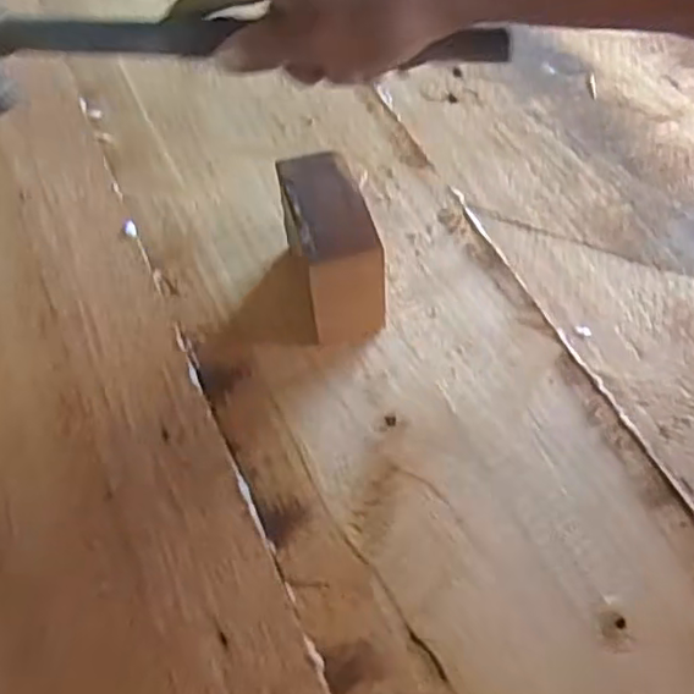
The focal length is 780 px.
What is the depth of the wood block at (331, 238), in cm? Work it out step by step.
Edges: (305, 154), (364, 342)
True span ≈ 10.6 cm
Apparent span = √((364 − 305)² + (342 − 154)²) = 197 px
Distance = focal length × true span ÷ apparent span = 780 × 10.6 ÷ 197 = 42.0 cm
